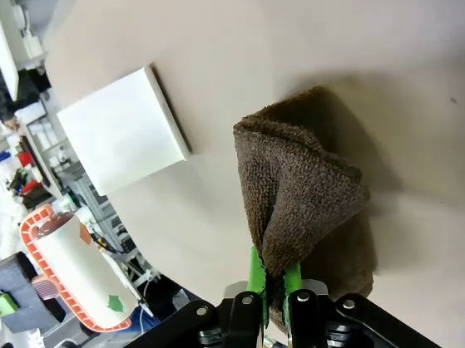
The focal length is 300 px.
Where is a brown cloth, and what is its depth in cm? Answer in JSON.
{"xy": [304, 195], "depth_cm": 11.6}
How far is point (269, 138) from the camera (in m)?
0.122
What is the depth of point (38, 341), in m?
3.341
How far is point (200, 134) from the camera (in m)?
0.292
